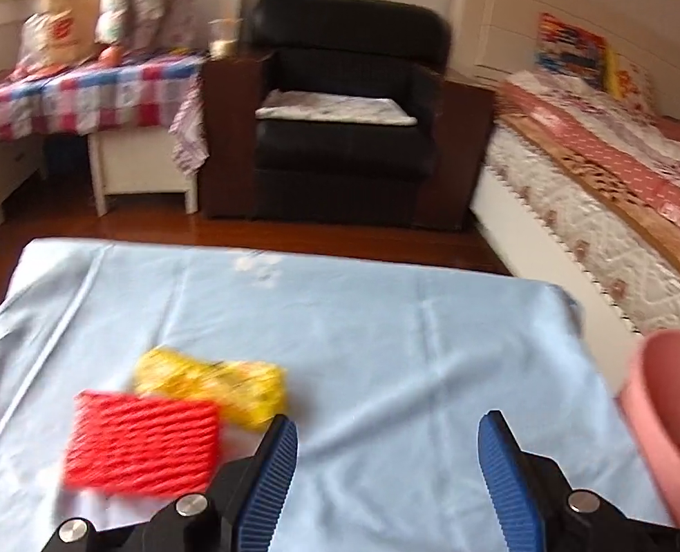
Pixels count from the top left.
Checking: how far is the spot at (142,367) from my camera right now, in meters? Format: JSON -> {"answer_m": 0.241}
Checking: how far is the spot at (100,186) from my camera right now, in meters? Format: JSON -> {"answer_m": 1.346}
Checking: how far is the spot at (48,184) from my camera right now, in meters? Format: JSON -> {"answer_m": 1.589}
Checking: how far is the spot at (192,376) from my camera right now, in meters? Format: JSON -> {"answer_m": 0.240}
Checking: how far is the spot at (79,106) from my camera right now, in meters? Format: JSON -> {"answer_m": 1.123}
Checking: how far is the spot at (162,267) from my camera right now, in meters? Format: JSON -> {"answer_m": 0.352}
